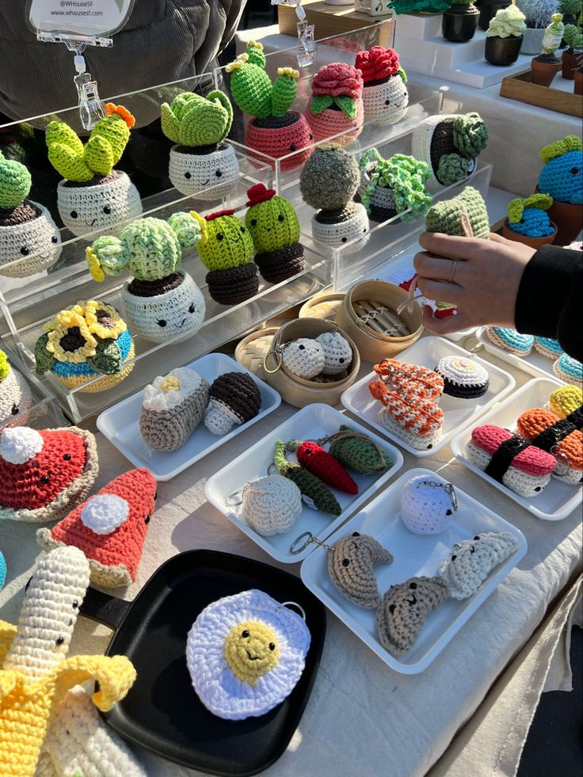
Estimate the depth separation of the white ceramic tray located at (410, 565) relative to the crochet fried egg located at (246, 654). Give it in cm. Answer: The white ceramic tray located at (410, 565) is 9.2 cm farther back.
Measured from the camera, is the black frying pan farther than the crochet flower pot with eyes located at (93, 173)? Write 1 for yes and 0 for no. Answer: 0
I want to know how far the point at (48, 613) is from the camera. Give it in cm. Answer: It's 51.2 cm away.
How far does the point at (504, 638) lie from the point of view of this shot? Give it in cm. Answer: 56.4 cm or so.
does the point at (391, 611) exceed 100 cm in distance from the camera
Write 1 for yes and 0 for no. Answer: 0
Straight-line distance, the crochet flower pot with eyes located at (93, 173) to the black frying pan located at (169, 674)? Give it in cm. Answer: 44.5 cm
Camera-to-point at (411, 594) range? Give it in cm. Answer: Estimated at 55.4 cm.
What is the true 3D distance from the crochet fried egg located at (246, 654) to the white ceramic tray located at (410, 565)? Give it in cm. Answer: Roughly 15.8 cm.
